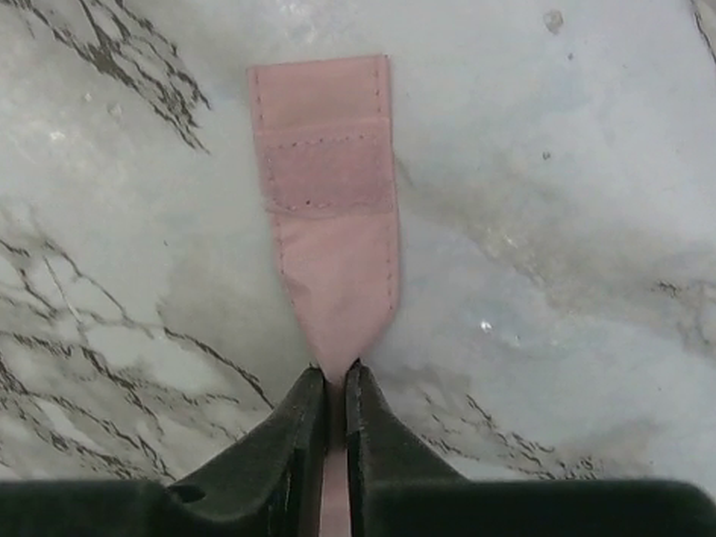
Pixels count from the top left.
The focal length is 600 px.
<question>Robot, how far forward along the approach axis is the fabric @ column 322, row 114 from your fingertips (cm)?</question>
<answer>3.4 cm</answer>
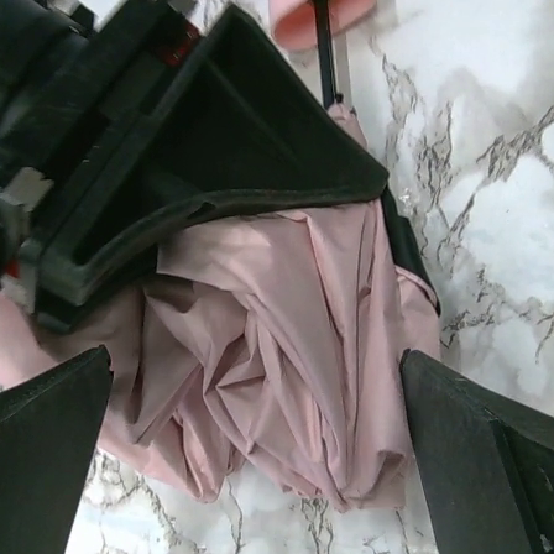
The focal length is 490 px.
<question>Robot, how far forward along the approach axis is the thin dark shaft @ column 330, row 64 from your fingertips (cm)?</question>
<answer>15.2 cm</answer>
